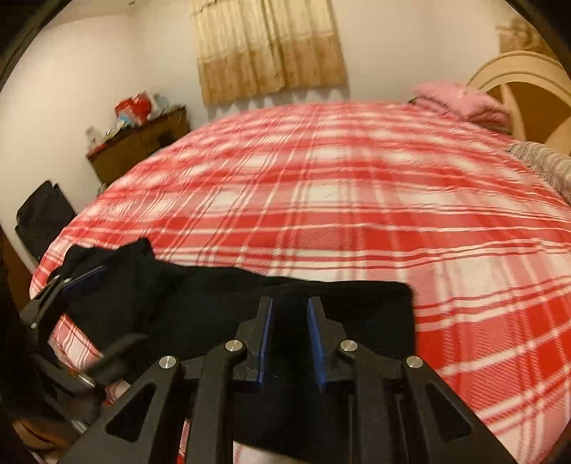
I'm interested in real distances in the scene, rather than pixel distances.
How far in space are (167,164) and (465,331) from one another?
82.3cm

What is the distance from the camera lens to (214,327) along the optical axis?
0.548 feet

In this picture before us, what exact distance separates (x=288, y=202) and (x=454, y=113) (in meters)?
1.07

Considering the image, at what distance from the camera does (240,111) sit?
207.5 centimetres

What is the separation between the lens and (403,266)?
0.642 feet

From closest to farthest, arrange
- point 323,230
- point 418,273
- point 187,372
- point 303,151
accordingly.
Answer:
point 187,372
point 418,273
point 323,230
point 303,151

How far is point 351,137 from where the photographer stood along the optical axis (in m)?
0.52

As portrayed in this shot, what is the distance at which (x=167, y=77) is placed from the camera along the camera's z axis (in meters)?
1.78

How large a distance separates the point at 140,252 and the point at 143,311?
0.10m

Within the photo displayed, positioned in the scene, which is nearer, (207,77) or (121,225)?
(121,225)

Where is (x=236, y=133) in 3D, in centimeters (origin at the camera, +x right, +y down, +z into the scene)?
(-20.2, -43.8, 76.0)

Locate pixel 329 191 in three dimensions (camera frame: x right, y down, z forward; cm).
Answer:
(6.3, -8.3, 32.3)

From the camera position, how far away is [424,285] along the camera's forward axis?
172mm

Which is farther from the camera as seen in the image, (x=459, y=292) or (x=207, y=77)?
(x=207, y=77)

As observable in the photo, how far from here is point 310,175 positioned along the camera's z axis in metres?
0.37

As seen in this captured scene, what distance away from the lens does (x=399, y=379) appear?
0.199ft

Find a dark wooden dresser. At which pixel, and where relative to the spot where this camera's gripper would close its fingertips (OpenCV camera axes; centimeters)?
(139, 143), offset (-141.6, -101.2, 143.7)

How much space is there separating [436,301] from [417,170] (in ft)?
0.95
